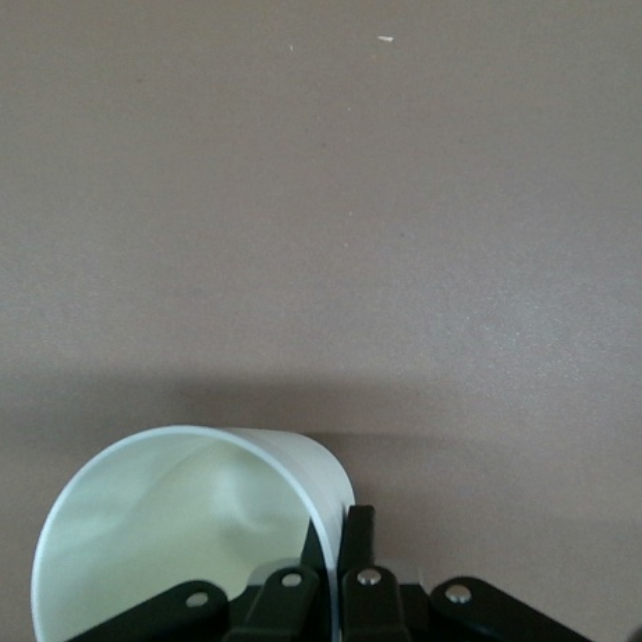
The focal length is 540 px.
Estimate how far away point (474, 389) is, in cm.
20.9
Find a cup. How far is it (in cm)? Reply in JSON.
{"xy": [174, 504], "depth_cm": 17.7}
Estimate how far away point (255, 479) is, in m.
0.199
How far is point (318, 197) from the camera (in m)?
0.216
